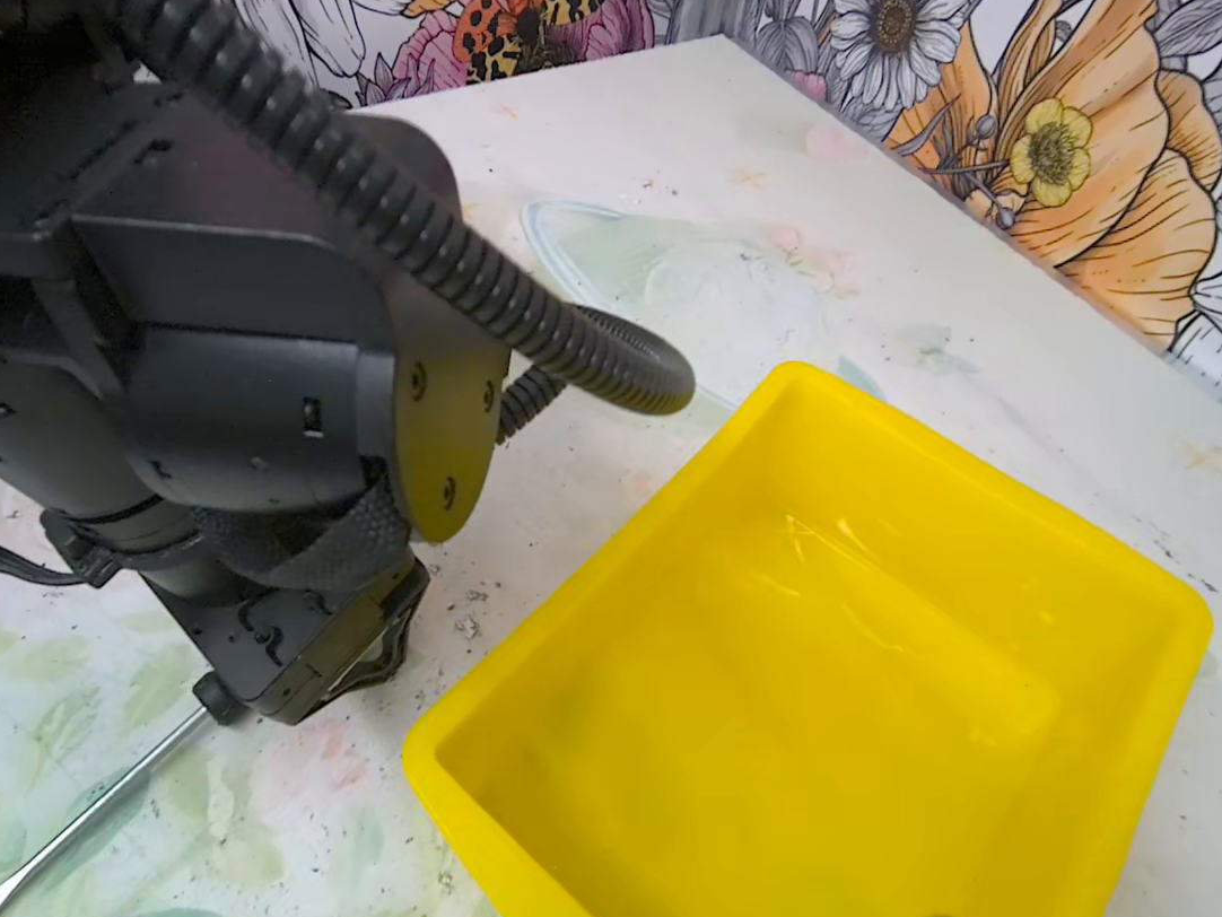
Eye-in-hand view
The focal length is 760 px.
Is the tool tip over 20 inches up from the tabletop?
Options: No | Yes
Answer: No
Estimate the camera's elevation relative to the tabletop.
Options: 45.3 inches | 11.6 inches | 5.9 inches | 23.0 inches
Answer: 11.6 inches
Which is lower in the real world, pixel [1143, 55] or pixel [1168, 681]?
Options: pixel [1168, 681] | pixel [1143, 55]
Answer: pixel [1168, 681]
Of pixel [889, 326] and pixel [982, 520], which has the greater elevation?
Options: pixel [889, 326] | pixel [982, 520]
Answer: pixel [982, 520]
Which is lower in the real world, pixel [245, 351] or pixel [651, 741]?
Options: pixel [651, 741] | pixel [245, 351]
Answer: pixel [651, 741]
